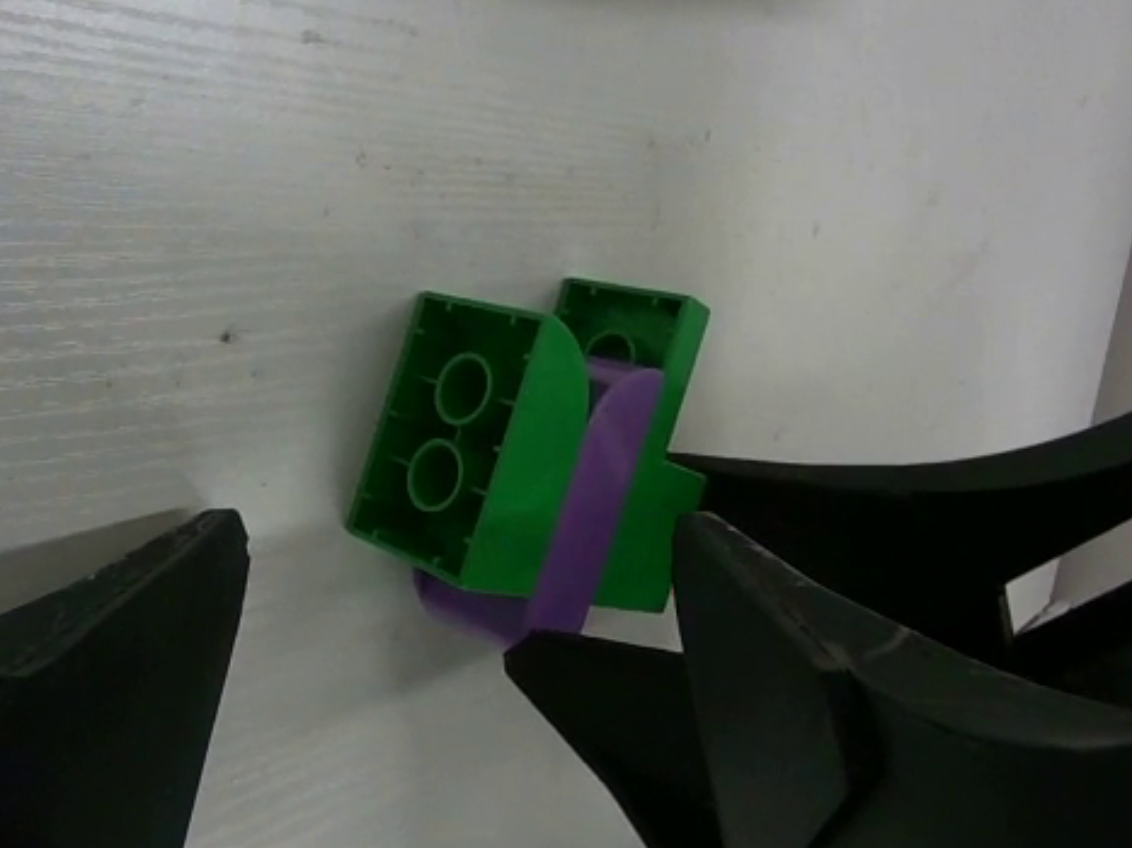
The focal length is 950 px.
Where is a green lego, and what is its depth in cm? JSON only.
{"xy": [478, 439], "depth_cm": 16.6}
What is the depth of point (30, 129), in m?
0.122
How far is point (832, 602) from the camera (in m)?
0.105
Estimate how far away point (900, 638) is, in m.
0.094
